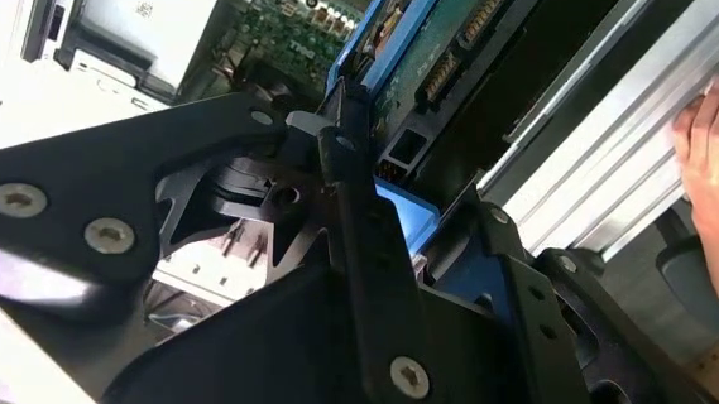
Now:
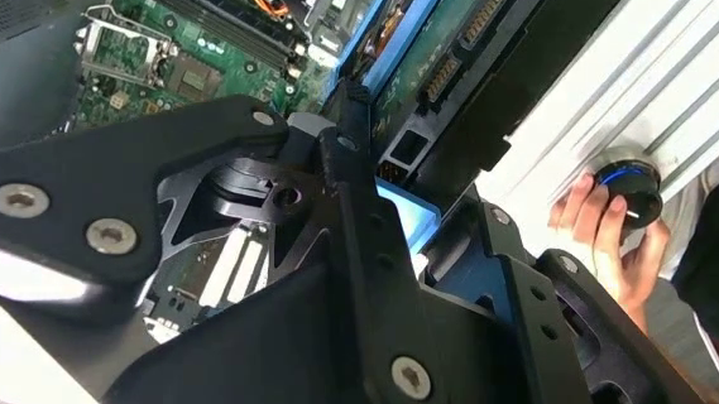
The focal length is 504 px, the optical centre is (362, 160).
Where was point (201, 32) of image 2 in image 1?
out of view
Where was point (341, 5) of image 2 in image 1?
out of view
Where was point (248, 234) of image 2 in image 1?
hidden
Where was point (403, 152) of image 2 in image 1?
moved
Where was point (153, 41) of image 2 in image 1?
out of view
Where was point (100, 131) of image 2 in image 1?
on the gripper
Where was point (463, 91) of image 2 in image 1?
moved
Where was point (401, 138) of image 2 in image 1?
moved
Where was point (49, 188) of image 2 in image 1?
on the gripper
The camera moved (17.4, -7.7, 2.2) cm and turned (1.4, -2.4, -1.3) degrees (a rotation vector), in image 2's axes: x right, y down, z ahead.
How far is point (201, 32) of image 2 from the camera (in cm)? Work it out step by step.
Same point in image 1: out of view, so can't triangulate
Estimated depth: about 42.1 cm
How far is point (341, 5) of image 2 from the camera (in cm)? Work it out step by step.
Same point in image 1: out of view, so can't triangulate
Estimated depth: about 40.5 cm
